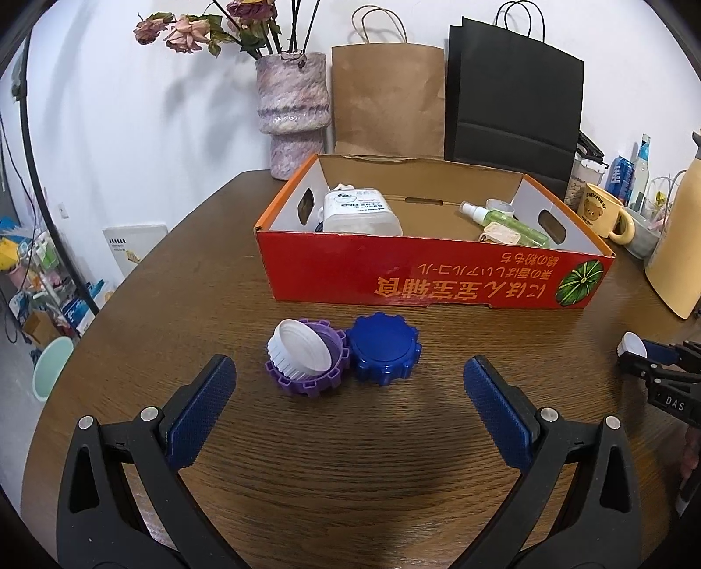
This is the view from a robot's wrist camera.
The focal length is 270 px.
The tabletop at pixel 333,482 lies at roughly 4.5 inches from the camera.
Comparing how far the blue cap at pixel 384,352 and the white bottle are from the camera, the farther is the white bottle.
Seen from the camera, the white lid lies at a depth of 6.0 inches.
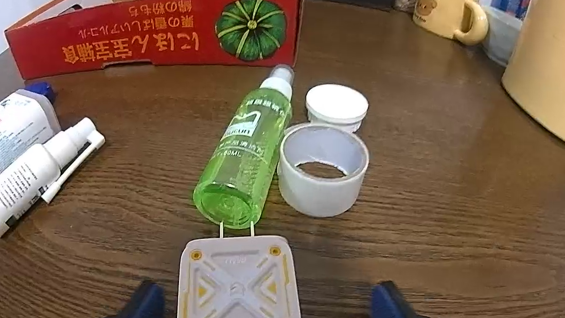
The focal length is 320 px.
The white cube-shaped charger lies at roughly 3.8 inches from the camera.
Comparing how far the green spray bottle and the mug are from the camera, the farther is the mug.
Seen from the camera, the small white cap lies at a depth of 7.5 inches.
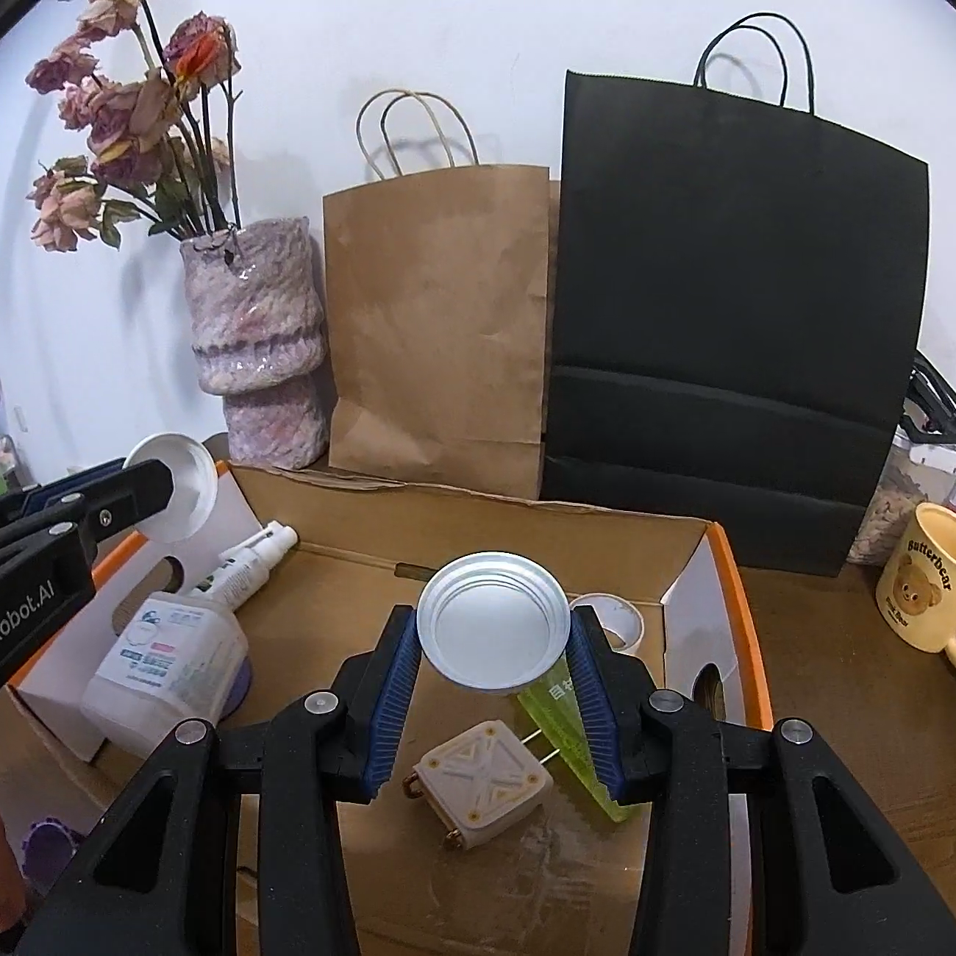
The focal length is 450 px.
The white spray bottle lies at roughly 10.1 inches from the camera.
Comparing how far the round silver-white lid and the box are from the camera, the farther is the box.
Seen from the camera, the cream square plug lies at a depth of 5.7 inches.
